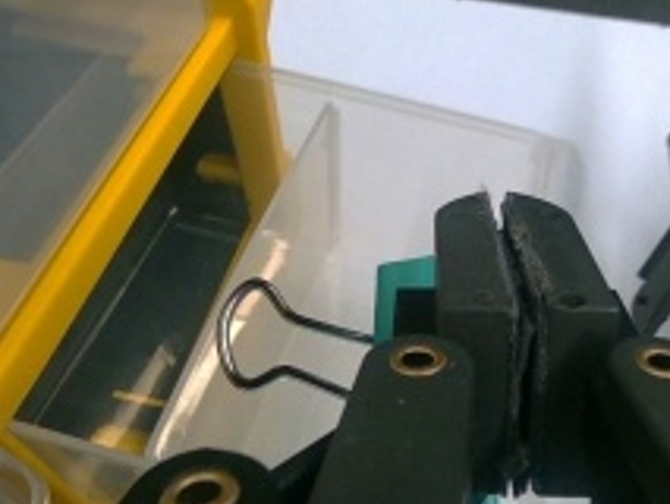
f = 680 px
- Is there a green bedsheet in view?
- nope
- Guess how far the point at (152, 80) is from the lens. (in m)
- 0.169 m
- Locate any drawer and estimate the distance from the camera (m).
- (413, 155), 0.212 m
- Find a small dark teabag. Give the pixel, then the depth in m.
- I don't see any small dark teabag in this image.
